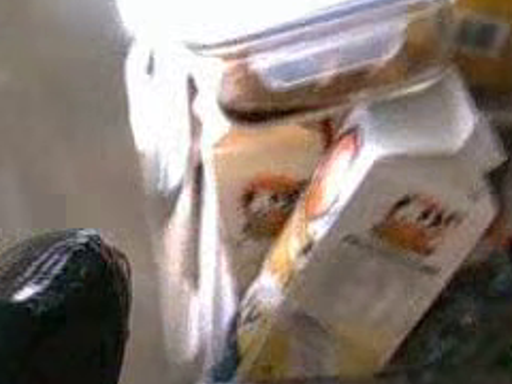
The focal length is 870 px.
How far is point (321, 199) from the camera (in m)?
0.432
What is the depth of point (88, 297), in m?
0.087
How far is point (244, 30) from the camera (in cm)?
38.3
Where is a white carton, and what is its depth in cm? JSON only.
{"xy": [393, 212], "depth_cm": 40.8}
